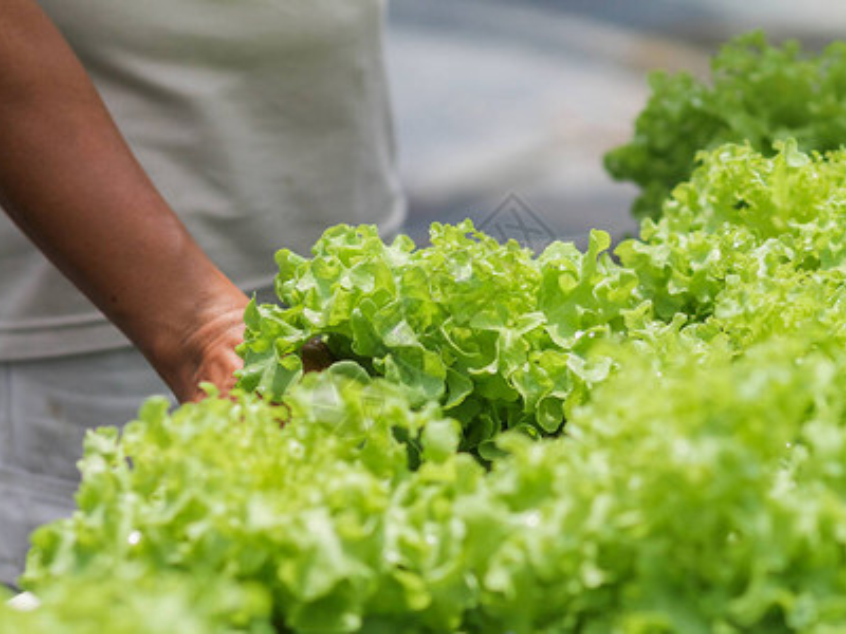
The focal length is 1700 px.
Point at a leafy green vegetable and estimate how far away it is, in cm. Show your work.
Location: (447, 324)
Opposite edges: (248, 311), (620, 328)
Apparent size = sqrt((620 - 248)**2 + (328 - 311)**2) = 372 px
Actual size ~ 25.0 cm
Distance from the camera = focal length * actual size / apparent size = 1700 * 25.0 / 372 = 114.2 cm
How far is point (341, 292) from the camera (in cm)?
112.7
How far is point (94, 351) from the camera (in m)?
1.587
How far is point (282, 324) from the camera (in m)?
1.129
